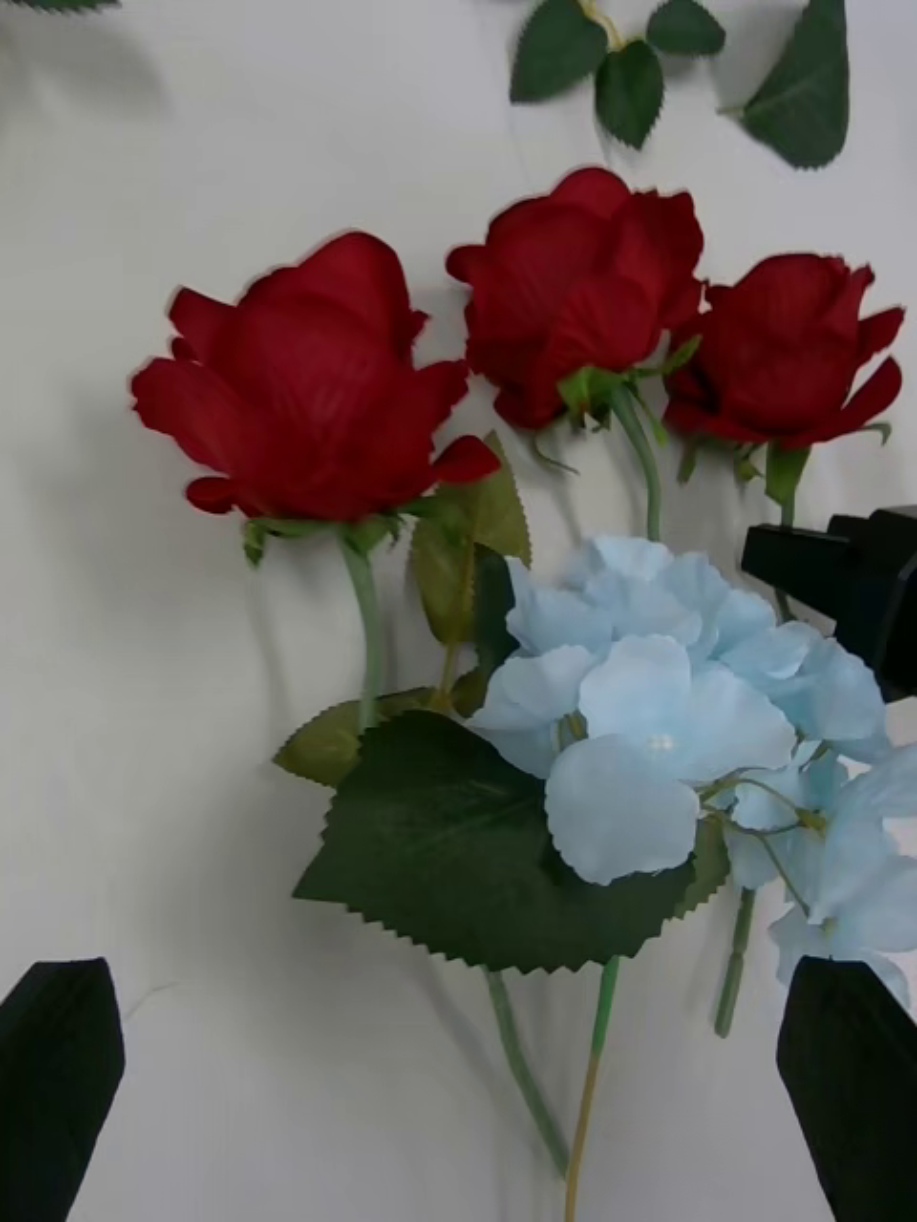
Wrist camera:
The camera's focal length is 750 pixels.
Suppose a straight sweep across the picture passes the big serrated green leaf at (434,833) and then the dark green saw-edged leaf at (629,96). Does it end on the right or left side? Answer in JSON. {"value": "right"}
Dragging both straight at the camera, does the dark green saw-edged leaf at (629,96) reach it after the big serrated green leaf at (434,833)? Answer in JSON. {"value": "yes"}
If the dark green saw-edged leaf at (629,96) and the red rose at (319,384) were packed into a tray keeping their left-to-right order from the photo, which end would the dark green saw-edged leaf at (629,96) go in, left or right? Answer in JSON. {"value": "right"}
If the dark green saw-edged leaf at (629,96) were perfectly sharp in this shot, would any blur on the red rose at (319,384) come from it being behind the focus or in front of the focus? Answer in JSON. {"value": "in front of the focus"}
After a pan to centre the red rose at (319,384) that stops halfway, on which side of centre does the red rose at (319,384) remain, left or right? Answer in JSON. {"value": "left"}
